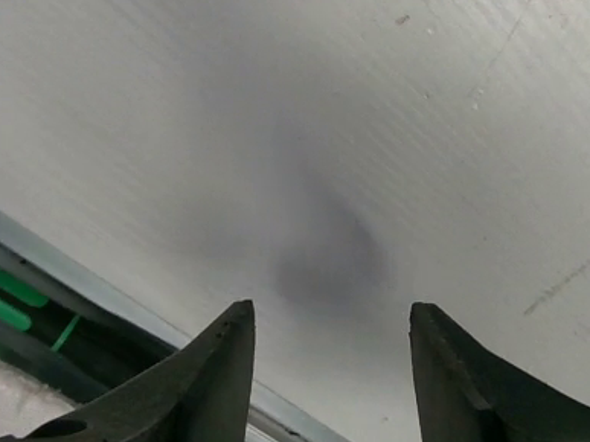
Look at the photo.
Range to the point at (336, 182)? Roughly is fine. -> about 16 centimetres
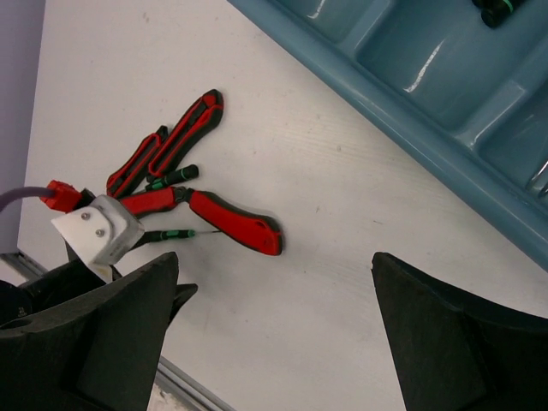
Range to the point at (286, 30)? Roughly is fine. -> about 26 centimetres
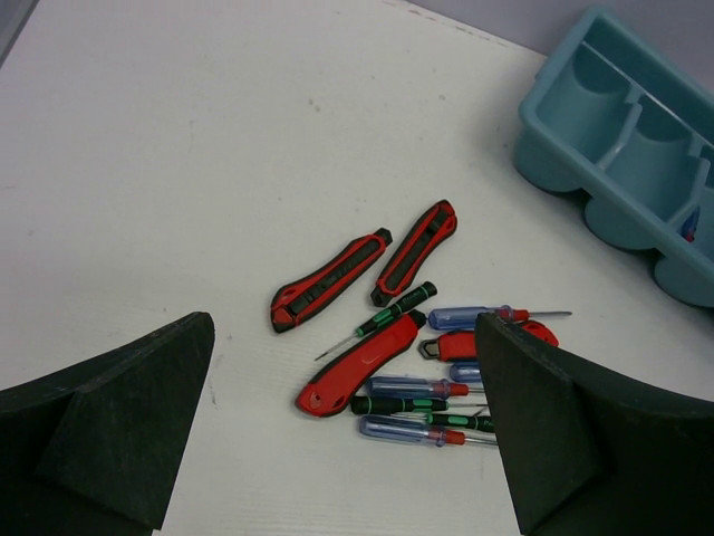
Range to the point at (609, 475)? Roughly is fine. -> about 7 centimetres
